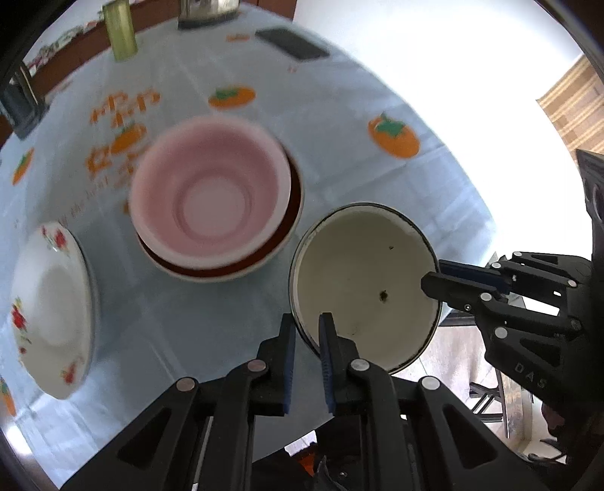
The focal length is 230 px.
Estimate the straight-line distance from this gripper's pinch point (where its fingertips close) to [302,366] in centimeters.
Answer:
8.2

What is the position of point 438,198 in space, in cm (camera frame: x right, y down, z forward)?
(17.6, -8.2, 26.1)

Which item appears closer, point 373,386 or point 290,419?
point 373,386

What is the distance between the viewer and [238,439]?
0.046 meters

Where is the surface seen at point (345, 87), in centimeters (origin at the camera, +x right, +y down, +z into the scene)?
(6.3, -26.6, 28.1)

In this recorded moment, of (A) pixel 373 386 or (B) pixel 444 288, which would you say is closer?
(A) pixel 373 386

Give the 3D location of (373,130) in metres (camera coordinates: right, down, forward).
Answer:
(0.092, -0.174, 0.266)

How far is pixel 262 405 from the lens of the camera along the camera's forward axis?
66mm

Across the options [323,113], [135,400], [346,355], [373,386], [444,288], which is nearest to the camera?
[373,386]

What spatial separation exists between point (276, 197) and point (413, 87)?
0.970 metres

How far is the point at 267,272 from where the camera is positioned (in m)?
0.200

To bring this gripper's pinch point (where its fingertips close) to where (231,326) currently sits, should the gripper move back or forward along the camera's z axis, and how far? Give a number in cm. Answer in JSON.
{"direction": "forward", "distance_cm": 5.4}

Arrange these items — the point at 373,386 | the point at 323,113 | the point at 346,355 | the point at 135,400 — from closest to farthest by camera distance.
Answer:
the point at 373,386 < the point at 346,355 < the point at 135,400 < the point at 323,113

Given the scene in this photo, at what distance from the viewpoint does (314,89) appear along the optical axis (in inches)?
10.51

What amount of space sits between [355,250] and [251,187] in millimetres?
102

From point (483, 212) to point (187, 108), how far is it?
1.488 feet

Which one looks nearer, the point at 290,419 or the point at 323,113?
the point at 290,419

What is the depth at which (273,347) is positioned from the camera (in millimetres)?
95

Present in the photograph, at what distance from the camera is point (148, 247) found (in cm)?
12.9

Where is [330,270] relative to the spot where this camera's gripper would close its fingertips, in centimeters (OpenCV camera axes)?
(1.9, -2.7, 3.1)

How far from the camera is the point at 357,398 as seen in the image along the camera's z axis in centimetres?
6.8

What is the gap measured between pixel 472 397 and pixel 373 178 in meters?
1.667

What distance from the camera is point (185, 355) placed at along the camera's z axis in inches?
6.72

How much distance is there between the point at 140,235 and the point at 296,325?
0.115 meters

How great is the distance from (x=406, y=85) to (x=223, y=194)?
0.936 m

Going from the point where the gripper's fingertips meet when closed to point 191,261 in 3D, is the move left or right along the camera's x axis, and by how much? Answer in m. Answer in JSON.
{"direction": "left", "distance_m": 0.070}

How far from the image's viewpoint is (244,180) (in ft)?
0.619
